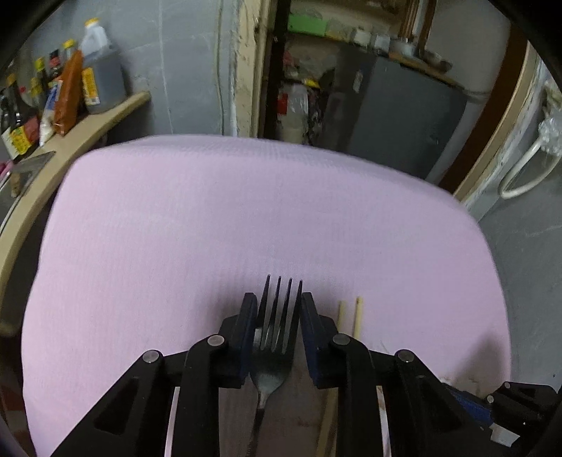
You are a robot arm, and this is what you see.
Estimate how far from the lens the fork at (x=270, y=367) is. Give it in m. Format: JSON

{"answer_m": 0.103}

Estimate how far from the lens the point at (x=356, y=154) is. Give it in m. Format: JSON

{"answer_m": 0.891}

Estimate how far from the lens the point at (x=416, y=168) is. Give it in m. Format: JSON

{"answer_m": 0.900}

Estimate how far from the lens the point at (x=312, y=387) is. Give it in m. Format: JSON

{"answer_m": 0.104}

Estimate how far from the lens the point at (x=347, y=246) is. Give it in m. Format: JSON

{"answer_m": 0.160}

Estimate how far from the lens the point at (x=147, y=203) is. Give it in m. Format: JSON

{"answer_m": 0.137}

